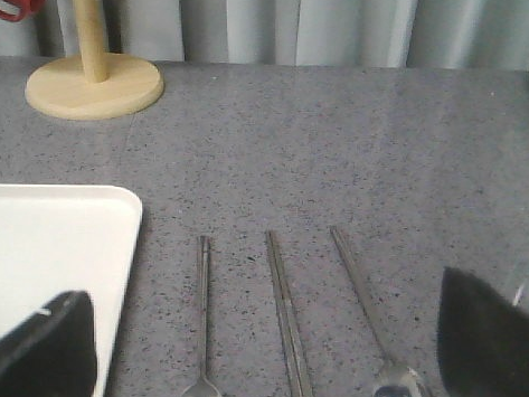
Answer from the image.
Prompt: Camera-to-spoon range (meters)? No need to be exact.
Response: About 0.34m.

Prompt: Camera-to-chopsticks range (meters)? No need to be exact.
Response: About 0.35m.

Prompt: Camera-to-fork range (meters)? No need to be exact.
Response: About 0.34m.

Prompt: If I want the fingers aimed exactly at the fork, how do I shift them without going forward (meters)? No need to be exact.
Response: 0.04m left / 0.16m down.

